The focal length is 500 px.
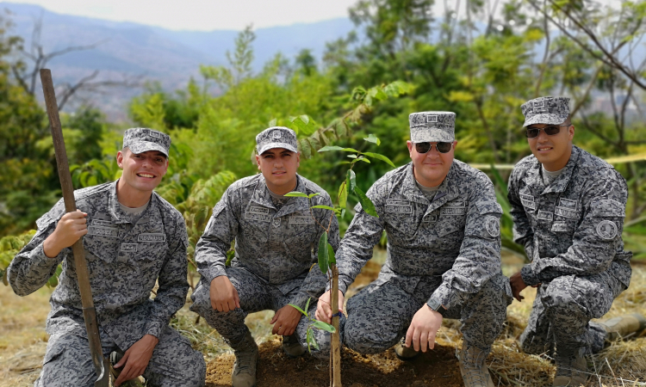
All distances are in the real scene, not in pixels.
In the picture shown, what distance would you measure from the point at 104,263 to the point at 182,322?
1007 mm

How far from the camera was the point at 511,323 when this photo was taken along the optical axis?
3.20 m

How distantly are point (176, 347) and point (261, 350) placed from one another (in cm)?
59

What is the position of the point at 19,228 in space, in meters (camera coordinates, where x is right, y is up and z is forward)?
(-4.80, -0.55, 7.96)

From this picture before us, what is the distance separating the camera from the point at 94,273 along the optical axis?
2344 mm

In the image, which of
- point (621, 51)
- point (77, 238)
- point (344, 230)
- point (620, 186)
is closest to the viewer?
point (77, 238)

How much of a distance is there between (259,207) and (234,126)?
1.66 m

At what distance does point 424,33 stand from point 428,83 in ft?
5.14

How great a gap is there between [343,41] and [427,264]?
339 inches

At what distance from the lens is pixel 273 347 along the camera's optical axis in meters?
2.88

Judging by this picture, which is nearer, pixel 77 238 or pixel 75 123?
pixel 77 238

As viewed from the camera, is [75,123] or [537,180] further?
[75,123]

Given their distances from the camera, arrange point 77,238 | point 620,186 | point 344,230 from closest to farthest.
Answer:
point 77,238, point 620,186, point 344,230

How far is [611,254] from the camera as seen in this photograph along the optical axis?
7.92 ft

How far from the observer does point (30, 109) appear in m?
8.67

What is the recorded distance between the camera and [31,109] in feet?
28.6

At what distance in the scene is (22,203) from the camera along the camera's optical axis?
26.8ft

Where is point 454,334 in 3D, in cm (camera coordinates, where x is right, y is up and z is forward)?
(79, -86, 305)

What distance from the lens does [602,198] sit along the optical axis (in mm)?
2426

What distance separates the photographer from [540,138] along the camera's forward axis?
8.28 feet

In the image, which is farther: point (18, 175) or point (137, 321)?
point (18, 175)

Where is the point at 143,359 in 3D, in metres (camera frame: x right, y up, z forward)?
(-0.82, -0.76, 2.29)

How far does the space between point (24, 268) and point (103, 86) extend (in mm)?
9353
